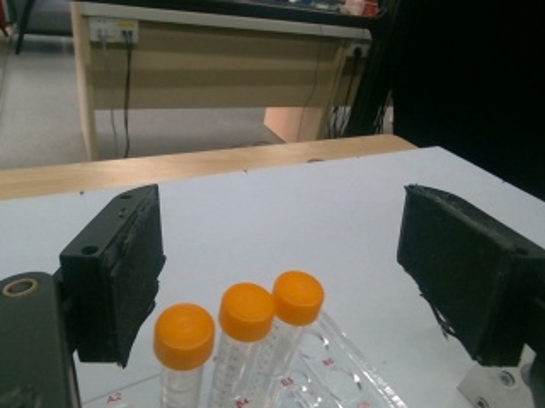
Does the spot at pixel <179, 204> appear deeper in the image than the spot at pixel <264, 109>? (yes/no)
no

Between the spot at pixel <179, 204> and the spot at pixel <416, 51>, how far is it? Report lengths in m. Reply in plain English.
A string stretched from the spot at pixel <416, 51> to the spot at pixel <179, 204> would measure 1.36 meters.

If I'm looking through this camera, how far away is the spot at pixel <143, 51>? Report lengths in m. Reply in plain English.
The spot at pixel <143, 51> sits 1.41 meters from the camera.

Say whether the spot at pixel <416, 51> is located less than 2 meters from the camera that shot this. (yes/no)
yes

What's the front-to-back distance from the spot at pixel <252, 379> to the spot at pixel <114, 55>, relative to the camera? Report lengths in m. Reply in plain English.
The spot at pixel <114, 55> is farther from the camera than the spot at pixel <252, 379> by 1.20 meters.

How far away does the spot at pixel <418, 41> sit from the point where this was shot? Report lengths in m. Reply in plain English.
The estimated depth of the spot at pixel <418, 41> from the camera is 1.43 meters.

What distance separates the spot at pixel <143, 51> from the spot at pixel <418, 41>? Report lengths in m. Reply in plain English.
Measured point to point, the spot at pixel <143, 51> and the spot at pixel <418, 41> are 1.05 meters apart.

Tell me how far it is between the spot at pixel <264, 109> and the spot at pixel <114, 55>. Report lengths in m. Reply in plain English.
The spot at pixel <264, 109> and the spot at pixel <114, 55> are 1.41 meters apart.

